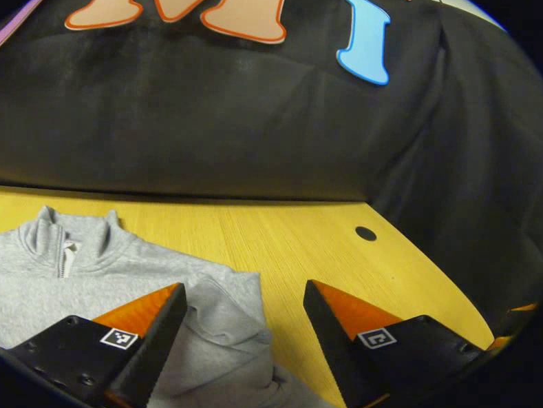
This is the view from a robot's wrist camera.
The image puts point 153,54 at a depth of 19.5 centimetres.
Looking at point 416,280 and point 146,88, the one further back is point 416,280.
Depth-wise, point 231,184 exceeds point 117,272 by 16.0 centimetres.
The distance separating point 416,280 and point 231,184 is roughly 39.7 centimetres.
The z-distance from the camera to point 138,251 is 22.6 centimetres.
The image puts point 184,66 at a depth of 22.6 centimetres.
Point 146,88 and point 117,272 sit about 26.8 centimetres from each other.
